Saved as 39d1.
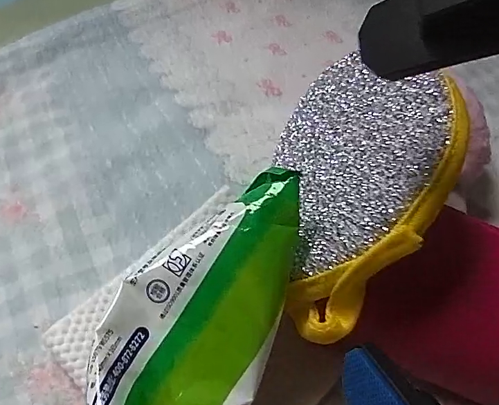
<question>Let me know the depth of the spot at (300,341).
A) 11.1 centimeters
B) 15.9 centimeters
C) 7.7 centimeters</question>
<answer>B</answer>
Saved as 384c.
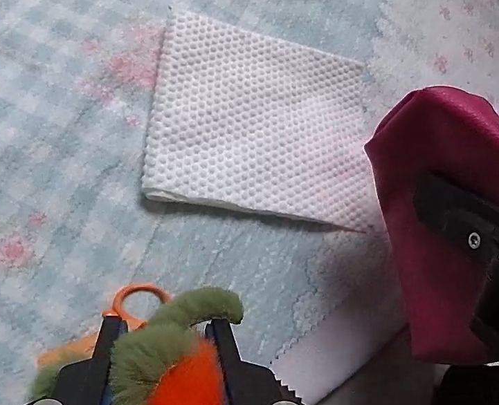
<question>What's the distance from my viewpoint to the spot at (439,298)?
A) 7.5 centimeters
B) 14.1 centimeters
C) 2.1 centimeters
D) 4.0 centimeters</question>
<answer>B</answer>
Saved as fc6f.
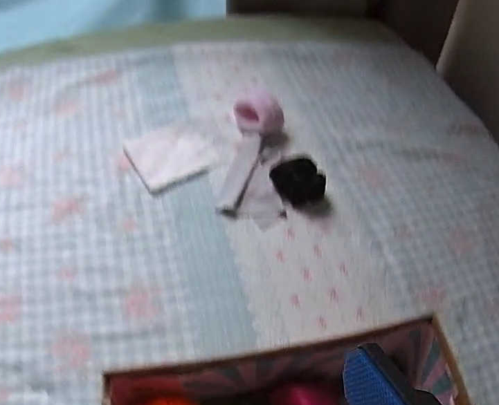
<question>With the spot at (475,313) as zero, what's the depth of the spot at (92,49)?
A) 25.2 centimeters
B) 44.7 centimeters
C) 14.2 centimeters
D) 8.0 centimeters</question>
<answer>A</answer>
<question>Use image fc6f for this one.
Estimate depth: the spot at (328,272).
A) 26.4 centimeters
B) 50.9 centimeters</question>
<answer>B</answer>
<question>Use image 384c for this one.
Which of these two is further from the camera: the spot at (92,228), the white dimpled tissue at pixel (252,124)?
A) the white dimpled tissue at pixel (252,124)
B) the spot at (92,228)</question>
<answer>A</answer>
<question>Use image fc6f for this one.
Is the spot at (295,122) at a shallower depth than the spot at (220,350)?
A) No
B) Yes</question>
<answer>A</answer>
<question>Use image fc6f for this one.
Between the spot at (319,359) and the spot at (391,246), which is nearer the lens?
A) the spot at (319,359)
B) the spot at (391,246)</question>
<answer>A</answer>
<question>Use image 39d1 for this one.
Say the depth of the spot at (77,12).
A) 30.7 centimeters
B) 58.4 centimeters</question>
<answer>A</answer>
